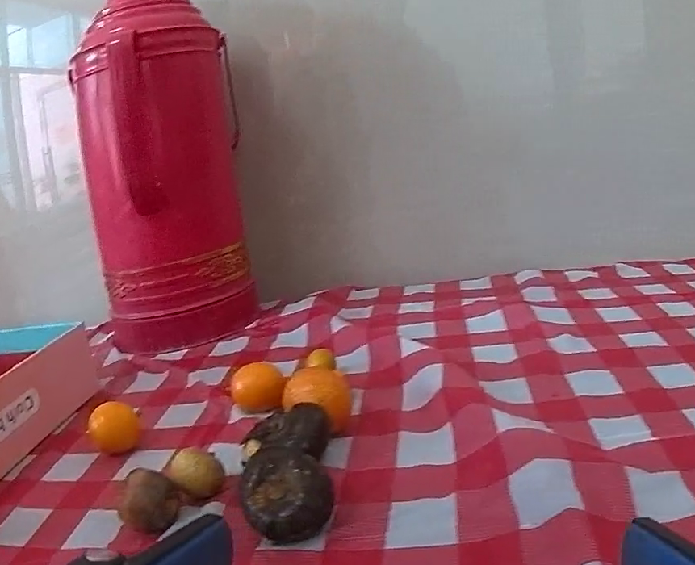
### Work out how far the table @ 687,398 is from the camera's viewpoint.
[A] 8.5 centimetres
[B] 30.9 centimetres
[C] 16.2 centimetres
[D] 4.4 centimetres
B

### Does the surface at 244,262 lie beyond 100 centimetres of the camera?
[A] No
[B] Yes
A

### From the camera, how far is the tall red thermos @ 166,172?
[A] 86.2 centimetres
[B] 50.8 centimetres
B

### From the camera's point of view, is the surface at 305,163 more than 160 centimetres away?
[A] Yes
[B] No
B

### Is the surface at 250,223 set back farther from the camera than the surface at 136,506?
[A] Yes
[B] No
A

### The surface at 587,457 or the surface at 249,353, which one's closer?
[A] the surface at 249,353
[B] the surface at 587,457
B

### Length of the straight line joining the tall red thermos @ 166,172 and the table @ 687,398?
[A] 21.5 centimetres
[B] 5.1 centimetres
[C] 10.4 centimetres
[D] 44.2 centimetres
D

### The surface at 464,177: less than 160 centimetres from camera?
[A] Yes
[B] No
A

